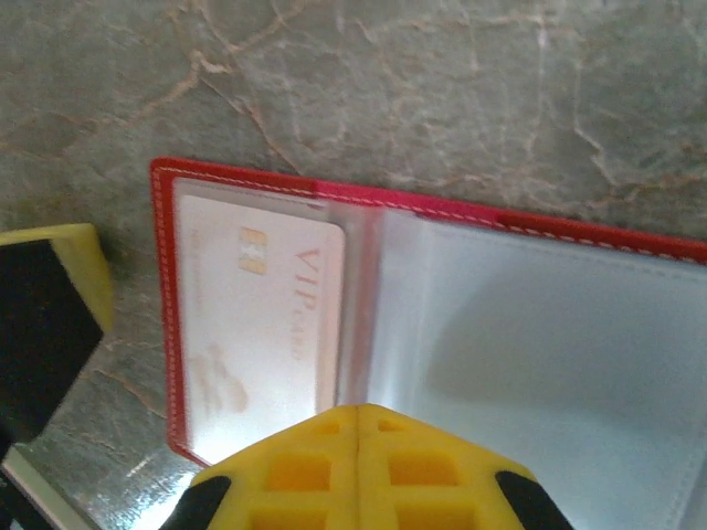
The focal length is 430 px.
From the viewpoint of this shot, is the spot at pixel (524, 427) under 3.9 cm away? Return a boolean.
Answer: False
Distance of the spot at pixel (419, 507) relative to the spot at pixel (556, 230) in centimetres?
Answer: 5.4
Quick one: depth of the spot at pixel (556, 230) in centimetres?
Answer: 8.1
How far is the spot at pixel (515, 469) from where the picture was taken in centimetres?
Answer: 6.4
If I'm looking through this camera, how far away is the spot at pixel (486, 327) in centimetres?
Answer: 9.2
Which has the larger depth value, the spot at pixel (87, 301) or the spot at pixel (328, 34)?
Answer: spot at pixel (87, 301)
